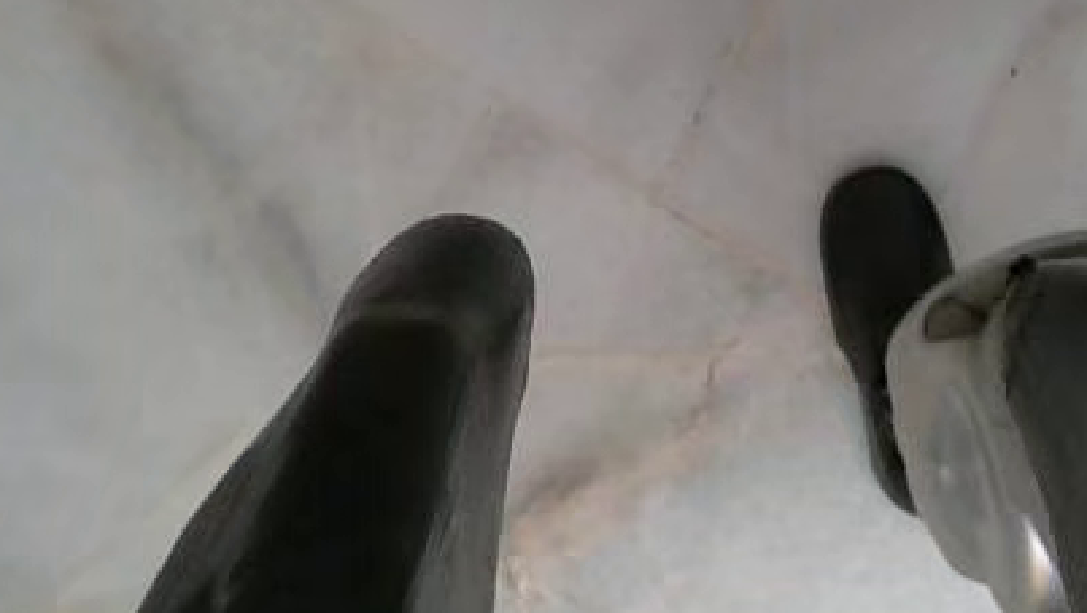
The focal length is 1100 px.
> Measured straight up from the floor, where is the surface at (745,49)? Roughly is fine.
0 centimetres
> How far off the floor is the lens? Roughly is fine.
64 centimetres
